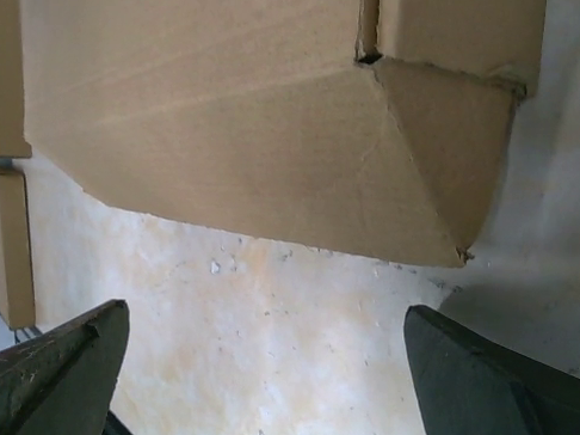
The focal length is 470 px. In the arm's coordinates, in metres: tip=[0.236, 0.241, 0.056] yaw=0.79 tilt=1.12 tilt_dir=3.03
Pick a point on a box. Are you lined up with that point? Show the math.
Box: pixel (325, 108)
Spot straight below the gripper: (358, 305)
Error right in the image ≈ 0.045 m, after correcting for the viewing angle (in raw pixels, the point is left of the landing spot)
Error up in the image ≈ 0.056 m
Image right, in the arm's axes = (cos(yaw), sin(yaw)) = (cos(0.79), sin(0.79)) = (0.704, 0.710)
Image up, in the arm's axes = (-sin(yaw), cos(yaw)) = (-0.710, 0.704)
Move = error right × image right + error up × image up = 0.045 × (0.704, 0.710) + 0.056 × (-0.710, 0.704) = (-0.008, 0.071) m
New position = tip + move = (0.236, 0.241) + (-0.008, 0.071) = (0.228, 0.312) m
Length of the move = √((-0.008)² + 0.071²) = 0.071 m
Lined up (within 0.02 m)? 0.071 ≥ 0.02, so no
